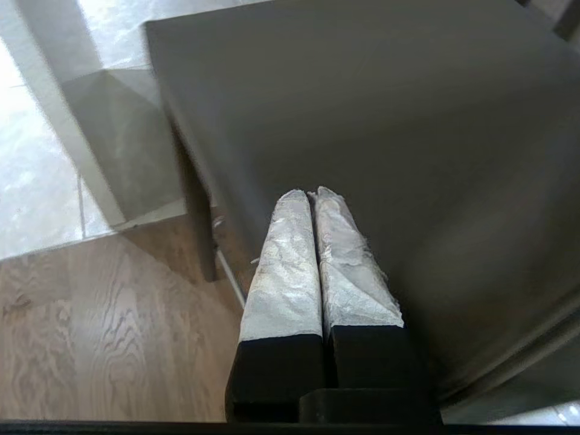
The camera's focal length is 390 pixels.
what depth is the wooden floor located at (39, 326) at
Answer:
Its depth is about 77.6 centimetres.
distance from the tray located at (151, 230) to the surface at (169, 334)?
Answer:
I can't spot any tray.
